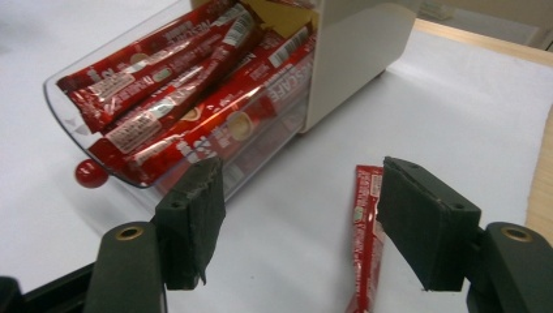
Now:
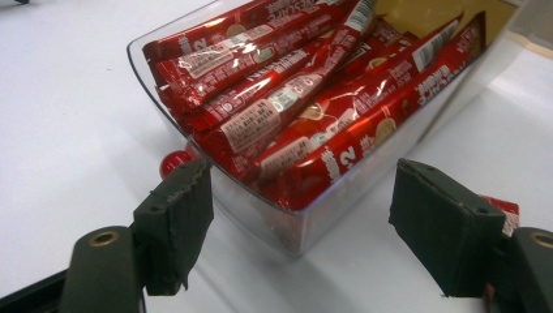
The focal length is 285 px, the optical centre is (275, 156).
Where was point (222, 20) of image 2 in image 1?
[124, 51]
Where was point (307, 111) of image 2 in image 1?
[187, 114]
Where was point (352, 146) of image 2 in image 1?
[205, 136]
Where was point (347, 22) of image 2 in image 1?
[224, 39]
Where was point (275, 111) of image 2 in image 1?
[154, 118]
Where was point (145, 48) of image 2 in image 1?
[59, 83]
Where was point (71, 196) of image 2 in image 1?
[16, 208]
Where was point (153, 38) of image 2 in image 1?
[65, 74]
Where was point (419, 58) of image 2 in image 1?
[275, 60]
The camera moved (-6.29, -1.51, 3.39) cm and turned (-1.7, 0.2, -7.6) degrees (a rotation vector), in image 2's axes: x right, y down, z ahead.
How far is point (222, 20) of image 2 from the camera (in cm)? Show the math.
Same point in image 1: (124, 51)
Lens distortion: small
With the camera's turn undone = (124, 51) rotated by (1.7, -0.2, 7.6) degrees = (137, 22)
Disparity in x = 137 - 222 = -85 px
Pixels from centre = 137 - 275 = -138 px
Depth = (focal length * move right - pixels from centre * move ahead) / disparity = (285 * (-6.29) - (-138) * 3.39) / (-85) = (-1792.65 - (-467.82)) / (-85) = -1324.83 / (-85) = 15.6 cm
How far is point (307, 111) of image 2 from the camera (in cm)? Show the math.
Same point in image 1: (187, 114)
Lens distortion: small
With the camera's turn undone = (187, 114) rotated by (1.7, -0.2, 7.6) degrees = (192, 94)
Disparity in x = 192 - 307 = -115 px
Pixels from centre = 192 - 275 = -83 px
Depth = (focal length * move right - pixels from centre * move ahead) / disparity = (285 * (-6.29) - (-83) * 3.39) / (-115) = (-1792.65 - (-281.37)) / (-115) = -1511.28 / (-115) = 13.1 cm
